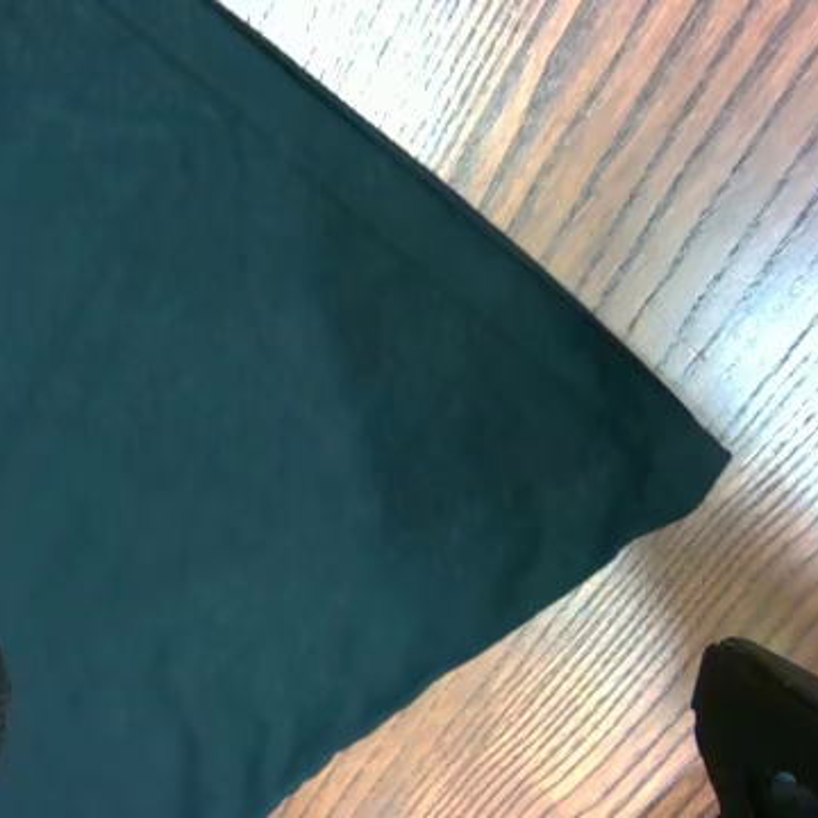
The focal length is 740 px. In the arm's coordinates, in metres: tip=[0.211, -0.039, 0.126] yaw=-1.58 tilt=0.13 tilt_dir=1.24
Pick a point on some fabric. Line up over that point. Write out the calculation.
Fabric: at (117, 389)
Going straight down, the gripper lands at: (409, 352)
Gap right in the image ≈ -0.094 m
Gap up in the image ≈ -0.017 m
Image right, in the arm's axes = (cos(yaw), sin(yaw)) = (cos(-1.58), sin(-1.58)) = (-0.009, -1.000)
Image up, in the arm's axes = (-sin(yaw), cos(yaw)) = (1.000, -0.009)
Move = gap right × image right + gap up × image up = -0.094 × (-0.009, -1.000) + (-0.017) × (1.000, -0.009) = (-0.016, 0.094) m
Target = tip + move = (0.211, -0.039) + (-0.016, 0.094) = (0.195, 0.055) m
Length of the move = √((-0.016)² + 0.094²) = 0.095 m
Lined up to begin with (within 0.02 m)? 0.095 ≥ 0.02, so no
